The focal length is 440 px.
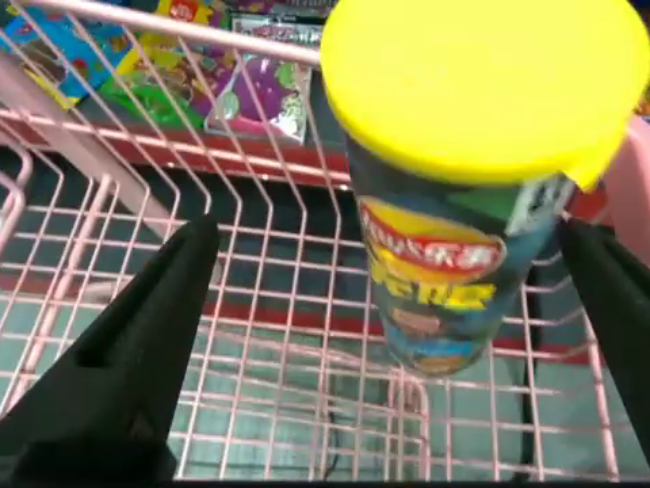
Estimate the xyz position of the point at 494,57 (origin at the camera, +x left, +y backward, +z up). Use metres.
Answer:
(-0.038, -0.095, 0.041)

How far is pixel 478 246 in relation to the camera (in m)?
0.115

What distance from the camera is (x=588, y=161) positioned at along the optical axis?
9.0 centimetres

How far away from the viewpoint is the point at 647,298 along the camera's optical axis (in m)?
0.089

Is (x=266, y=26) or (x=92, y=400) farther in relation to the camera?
(x=266, y=26)

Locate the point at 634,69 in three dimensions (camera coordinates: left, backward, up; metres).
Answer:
(-0.067, -0.090, 0.038)

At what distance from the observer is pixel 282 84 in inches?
18.86

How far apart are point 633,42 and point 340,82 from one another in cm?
6.5

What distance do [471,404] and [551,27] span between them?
839 millimetres

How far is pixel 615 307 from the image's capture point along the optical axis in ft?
0.309

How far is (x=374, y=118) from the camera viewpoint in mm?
94

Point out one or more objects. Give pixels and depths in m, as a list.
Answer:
- lid (489, 68): 0.094 m

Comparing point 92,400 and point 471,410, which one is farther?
point 471,410

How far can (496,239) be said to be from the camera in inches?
4.45

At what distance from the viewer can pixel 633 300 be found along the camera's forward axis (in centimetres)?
8.8

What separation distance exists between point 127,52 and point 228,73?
0.417ft

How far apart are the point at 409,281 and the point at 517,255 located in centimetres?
3.6

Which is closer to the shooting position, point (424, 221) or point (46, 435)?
point (46, 435)
